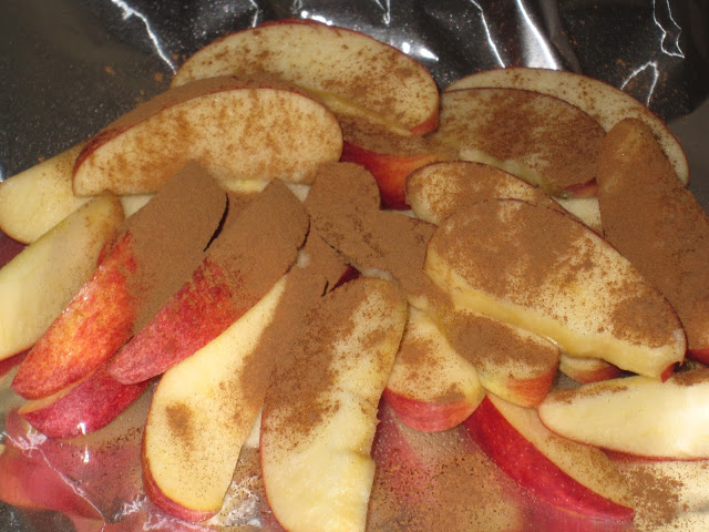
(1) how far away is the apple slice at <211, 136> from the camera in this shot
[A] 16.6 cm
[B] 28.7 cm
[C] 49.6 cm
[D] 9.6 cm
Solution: [B]
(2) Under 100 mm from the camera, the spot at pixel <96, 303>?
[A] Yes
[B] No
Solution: [B]
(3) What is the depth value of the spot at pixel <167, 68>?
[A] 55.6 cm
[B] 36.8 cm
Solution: [B]
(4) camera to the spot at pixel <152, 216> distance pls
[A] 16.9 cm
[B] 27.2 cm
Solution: [B]
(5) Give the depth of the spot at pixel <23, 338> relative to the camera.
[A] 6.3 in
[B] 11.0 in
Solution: [B]
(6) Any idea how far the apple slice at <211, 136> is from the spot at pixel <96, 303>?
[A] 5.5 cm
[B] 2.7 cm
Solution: [A]
